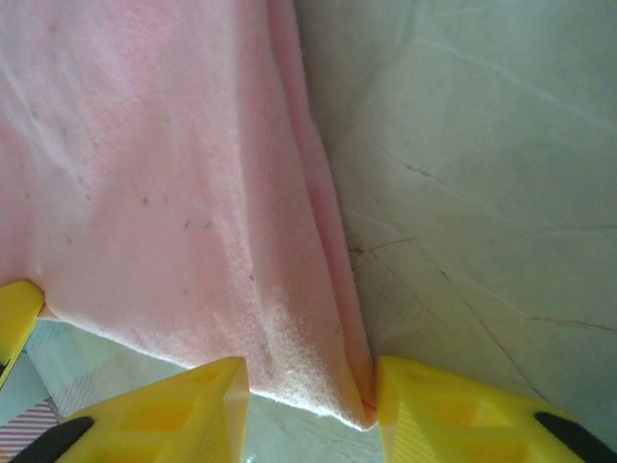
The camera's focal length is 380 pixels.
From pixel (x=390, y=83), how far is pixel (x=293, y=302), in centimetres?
4.8 cm
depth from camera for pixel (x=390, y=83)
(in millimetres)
64 mm
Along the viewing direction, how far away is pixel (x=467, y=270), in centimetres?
6.8 cm
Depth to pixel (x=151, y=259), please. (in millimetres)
128 mm
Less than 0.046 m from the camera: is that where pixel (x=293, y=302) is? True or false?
False
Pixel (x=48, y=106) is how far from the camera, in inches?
5.3 in
